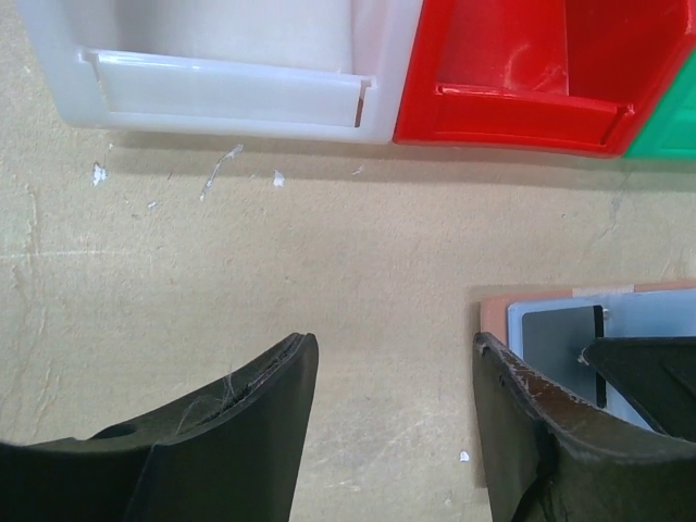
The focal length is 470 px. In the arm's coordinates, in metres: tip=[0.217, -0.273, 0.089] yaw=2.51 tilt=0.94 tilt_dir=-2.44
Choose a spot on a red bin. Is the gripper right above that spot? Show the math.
Red bin: at (539, 73)
Going straight down, the gripper lands at: (347, 329)
Gap right in the image ≈ 0.101 m
Gap up in the image ≈ 0.137 m
Image right, in the arm's axes = (cos(yaw), sin(yaw)) = (cos(2.51), sin(2.51)) = (-0.807, 0.590)
Image up, in the arm's axes = (-sin(yaw), cos(yaw)) = (-0.590, -0.807)
Move = gap right × image right + gap up × image up = 0.101 × (-0.807, 0.590) + 0.137 × (-0.590, -0.807) = (-0.162, -0.051) m
Goal = tip + move = (0.217, -0.273) + (-0.162, -0.051) = (0.055, -0.324) m
Distance to move = √((-0.162)² + (-0.051)²) = 0.170 m
Lined up (within 0.02 m)? 0.170 ≥ 0.02, so no
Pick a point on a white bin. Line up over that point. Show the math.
White bin: at (255, 67)
Going straight down, the gripper lands at: (347, 329)
Gap right in the image ≈ -0.044 m
Gap up in the image ≈ 0.098 m
Image right, in the arm's axes = (cos(yaw), sin(yaw)) = (cos(2.51), sin(2.51)) = (-0.807, 0.590)
Image up, in the arm's axes = (-sin(yaw), cos(yaw)) = (-0.590, -0.807)
Move = gap right × image right + gap up × image up = -0.044 × (-0.807, 0.590) + 0.098 × (-0.590, -0.807) = (-0.022, -0.105) m
Goal = tip + move = (0.217, -0.273) + (-0.022, -0.105) = (0.195, -0.378) m
Distance to move = √((-0.022)² + (-0.105)²) = 0.107 m
Lined up before the move (within 0.02 m)? 0.107 ≥ 0.02, so no
